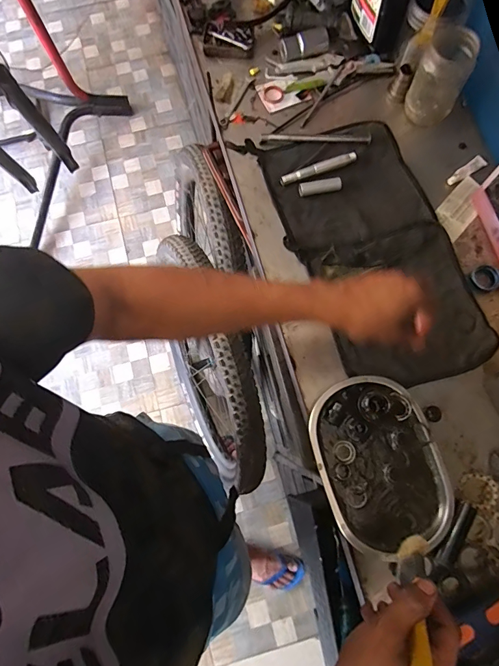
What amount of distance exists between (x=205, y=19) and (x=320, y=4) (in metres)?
0.202

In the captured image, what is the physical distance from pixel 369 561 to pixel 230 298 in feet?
1.263

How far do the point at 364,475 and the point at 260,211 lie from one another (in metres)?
0.415

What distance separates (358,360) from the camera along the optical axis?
55.2 cm

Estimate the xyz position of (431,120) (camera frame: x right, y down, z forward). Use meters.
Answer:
(0.298, -0.348, 0.640)

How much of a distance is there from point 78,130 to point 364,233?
1519mm

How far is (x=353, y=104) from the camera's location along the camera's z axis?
26.24 inches

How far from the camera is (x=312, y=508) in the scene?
1.984 feet

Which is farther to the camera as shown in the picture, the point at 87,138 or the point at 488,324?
the point at 87,138

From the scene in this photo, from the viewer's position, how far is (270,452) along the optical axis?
1.306 metres

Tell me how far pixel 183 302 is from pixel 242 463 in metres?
0.556

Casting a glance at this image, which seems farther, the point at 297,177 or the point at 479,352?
the point at 297,177

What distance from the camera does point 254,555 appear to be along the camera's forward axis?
3.914ft

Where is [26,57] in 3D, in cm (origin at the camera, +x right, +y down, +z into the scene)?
(-97.4, -120.4, 170.8)

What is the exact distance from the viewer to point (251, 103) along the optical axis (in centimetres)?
66.7

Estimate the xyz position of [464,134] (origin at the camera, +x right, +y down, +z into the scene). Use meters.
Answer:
(0.354, -0.325, 0.642)

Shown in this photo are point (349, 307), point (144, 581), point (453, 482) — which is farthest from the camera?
point (453, 482)

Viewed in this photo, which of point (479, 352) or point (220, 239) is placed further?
point (220, 239)

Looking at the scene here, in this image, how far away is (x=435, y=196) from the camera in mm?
616

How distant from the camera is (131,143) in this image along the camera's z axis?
1.635 meters

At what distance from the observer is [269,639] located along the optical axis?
46.49 inches

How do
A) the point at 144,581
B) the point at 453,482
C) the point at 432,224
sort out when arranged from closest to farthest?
the point at 144,581 < the point at 453,482 < the point at 432,224

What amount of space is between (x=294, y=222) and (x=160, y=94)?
1438 millimetres
